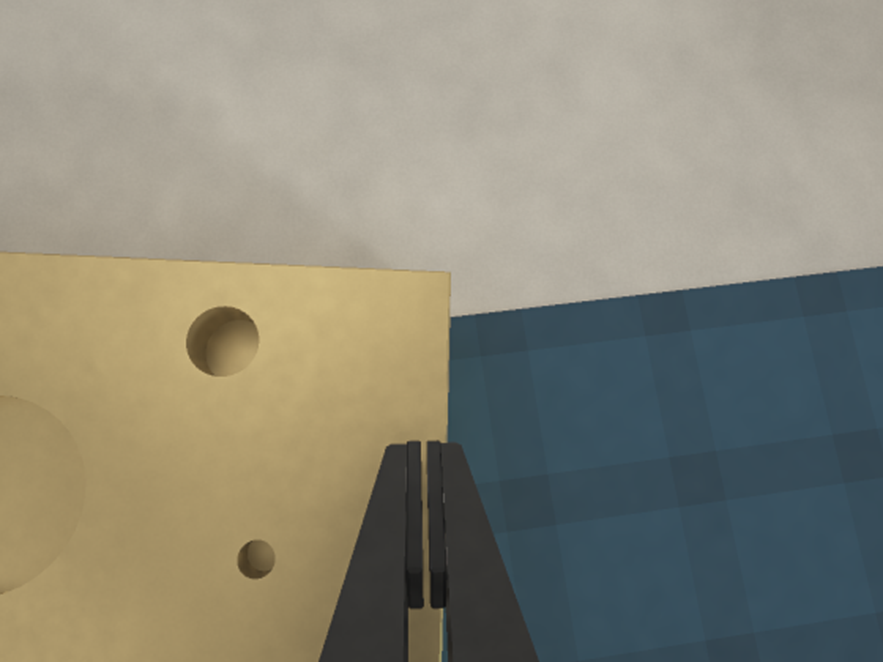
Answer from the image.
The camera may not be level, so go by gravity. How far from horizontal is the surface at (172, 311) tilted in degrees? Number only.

0

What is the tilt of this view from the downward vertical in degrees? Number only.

12

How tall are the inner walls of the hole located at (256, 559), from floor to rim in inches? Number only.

0.3

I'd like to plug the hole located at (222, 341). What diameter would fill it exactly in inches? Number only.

0.6

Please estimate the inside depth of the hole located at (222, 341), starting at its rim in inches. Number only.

0.5

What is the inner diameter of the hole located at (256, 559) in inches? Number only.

0.3

